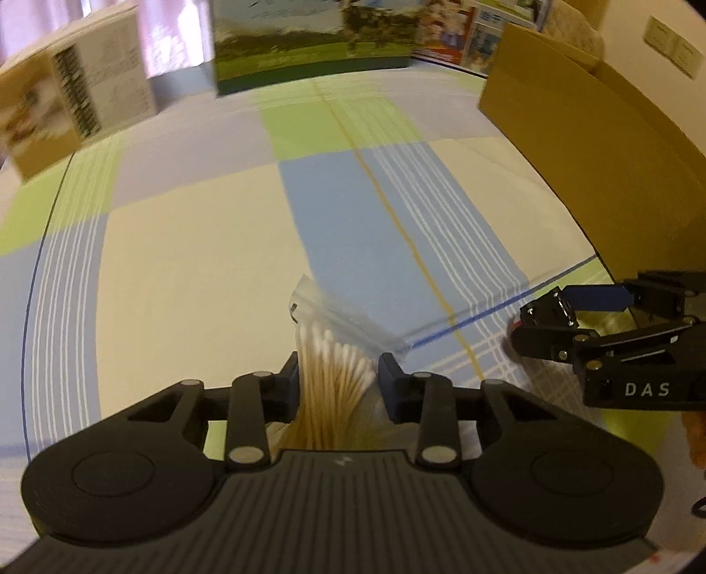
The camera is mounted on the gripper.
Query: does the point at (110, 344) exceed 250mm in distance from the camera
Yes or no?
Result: No.
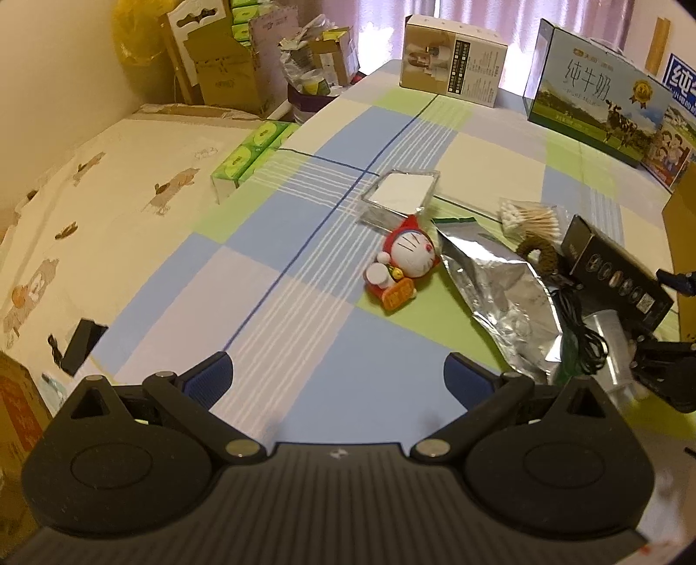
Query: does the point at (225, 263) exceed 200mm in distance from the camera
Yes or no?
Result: Yes.
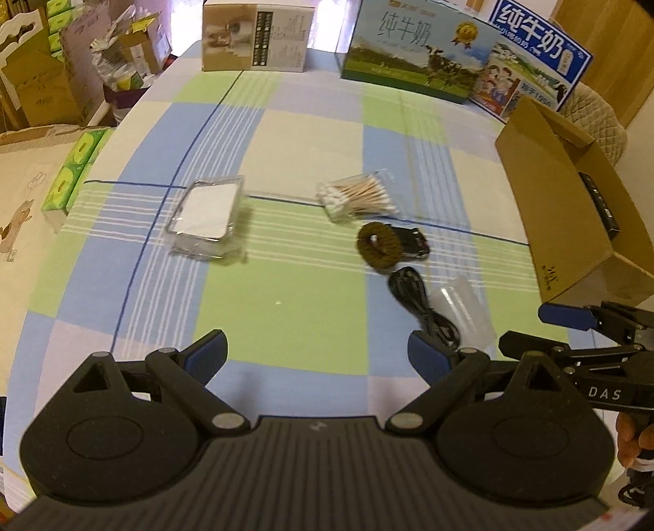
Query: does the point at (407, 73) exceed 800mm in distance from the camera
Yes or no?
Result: No.
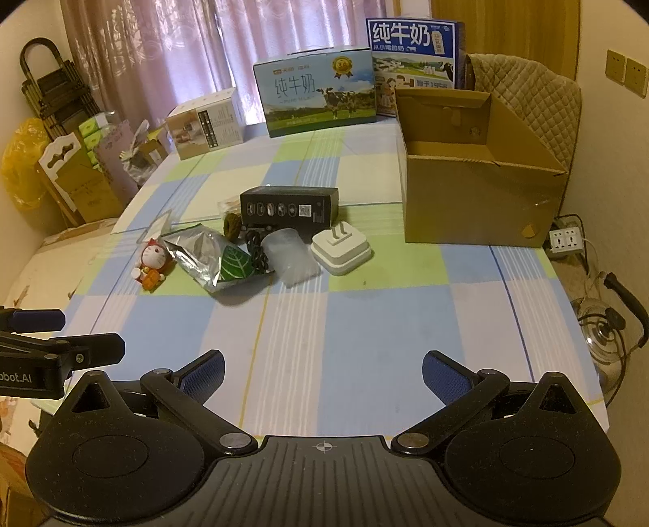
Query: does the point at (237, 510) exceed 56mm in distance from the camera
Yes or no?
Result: No.
